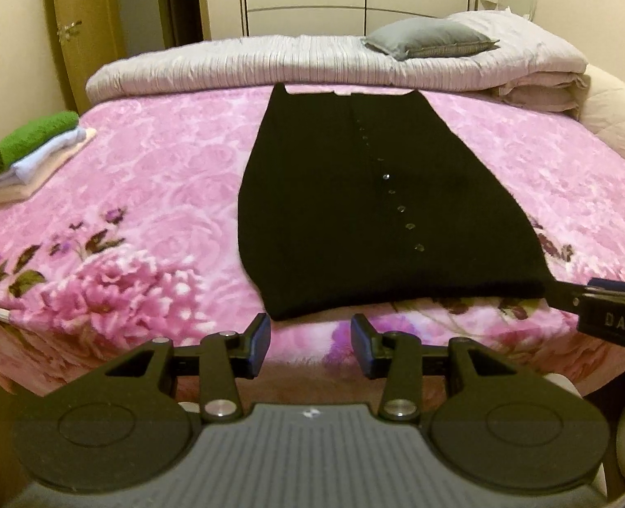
> What's the depth of pixel column 240, row 283 in this frame (cm)?
31cm
> What's the depth of pixel column 558, row 326 in this frame (cm)?
26cm
> What's the depth of pixel column 97, row 168 in this frame (cm)?
52cm
> What's the depth of pixel column 106, row 351 in this frame (cm)?
26cm
> What's the depth of pixel column 149, row 222 in this frame (cm)?
38cm
> What's the depth of pixel column 283, row 259 in this frame (cm)?
31cm
> Give me the range from the camera to pixel column 467, row 271. (in cm)
29cm
> Kindly provide the distance between pixel column 467, row 271 and pixel column 283, row 259. (in cm)
19cm
